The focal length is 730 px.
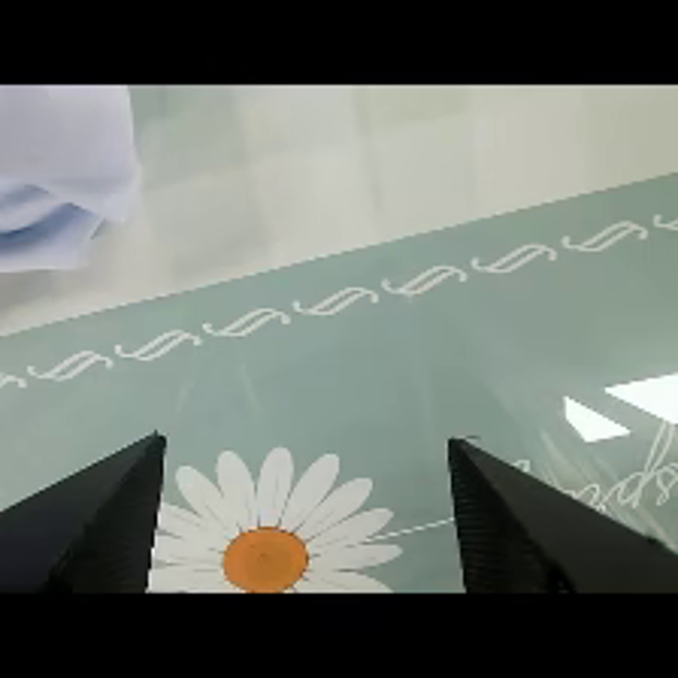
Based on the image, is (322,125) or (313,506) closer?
(322,125)

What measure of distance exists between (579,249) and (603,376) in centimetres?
5.9

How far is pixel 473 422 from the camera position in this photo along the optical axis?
0.312 meters

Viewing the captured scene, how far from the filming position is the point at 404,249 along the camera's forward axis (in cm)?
27.9

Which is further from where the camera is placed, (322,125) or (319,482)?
(319,482)

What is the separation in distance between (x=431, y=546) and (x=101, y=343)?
0.174 metres

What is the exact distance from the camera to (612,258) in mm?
289

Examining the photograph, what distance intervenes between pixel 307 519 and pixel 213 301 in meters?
0.109

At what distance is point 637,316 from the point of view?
0.300 m

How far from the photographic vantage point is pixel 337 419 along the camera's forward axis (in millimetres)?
304

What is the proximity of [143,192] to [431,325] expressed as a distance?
122 millimetres

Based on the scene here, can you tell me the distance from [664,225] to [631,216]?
1.5 centimetres

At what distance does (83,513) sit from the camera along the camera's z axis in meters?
0.088

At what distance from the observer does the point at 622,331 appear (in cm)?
30.2

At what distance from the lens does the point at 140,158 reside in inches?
10.05

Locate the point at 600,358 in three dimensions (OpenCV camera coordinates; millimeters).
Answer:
(120, 3, 306)

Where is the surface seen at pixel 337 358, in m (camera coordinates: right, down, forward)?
(0.009, 0.003, 0.294)

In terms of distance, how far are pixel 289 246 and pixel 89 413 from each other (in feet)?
0.344

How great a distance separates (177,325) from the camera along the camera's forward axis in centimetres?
28.1

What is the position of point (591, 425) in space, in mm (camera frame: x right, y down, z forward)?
(121, 33, 319)

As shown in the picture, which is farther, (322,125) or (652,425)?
(652,425)
